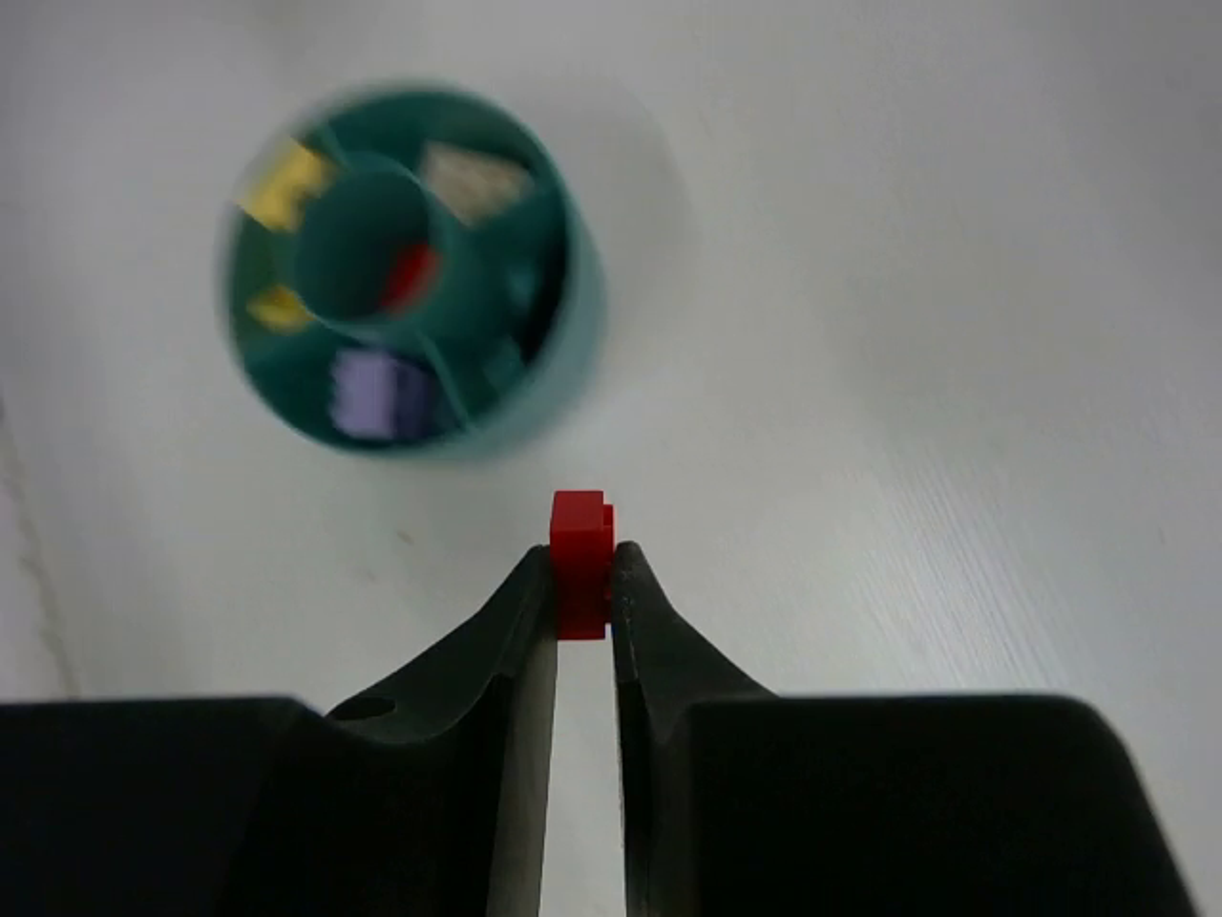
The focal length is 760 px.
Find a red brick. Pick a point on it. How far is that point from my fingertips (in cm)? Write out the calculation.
Where the fingertips would meet: pixel (588, 562), depth ≈ 14.9 cm
Red brick: pixel (581, 558), depth ≈ 13.9 cm
Forward = object depth - fingertip depth = 13.9 - 14.9 = -1.0 cm
Right of the fingertips ≈ -0.1 cm
Down from the fingertips ≈ -0.2 cm
Distance = sqrt(forward^2 + right^2 + down^2) = sqrt((-1.0)^2 + (-0.1)^2 + (-0.2)^2) = 1.0 cm
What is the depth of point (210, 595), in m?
0.393
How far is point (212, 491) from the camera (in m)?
0.397
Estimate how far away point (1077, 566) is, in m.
0.329
